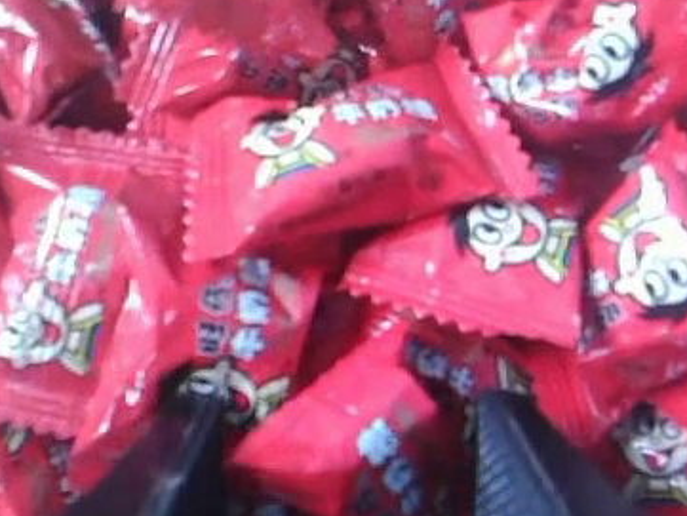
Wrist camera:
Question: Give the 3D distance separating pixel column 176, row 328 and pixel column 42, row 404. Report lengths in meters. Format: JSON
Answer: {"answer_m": 0.029}

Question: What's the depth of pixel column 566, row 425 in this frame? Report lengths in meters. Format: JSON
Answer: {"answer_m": 0.129}

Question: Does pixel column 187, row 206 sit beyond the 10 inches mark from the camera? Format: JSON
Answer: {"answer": false}

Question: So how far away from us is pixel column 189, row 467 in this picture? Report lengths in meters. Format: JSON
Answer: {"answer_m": 0.097}

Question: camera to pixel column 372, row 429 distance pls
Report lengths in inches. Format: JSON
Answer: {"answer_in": 4.5}

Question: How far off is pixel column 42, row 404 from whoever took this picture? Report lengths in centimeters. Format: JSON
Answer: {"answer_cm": 13.3}

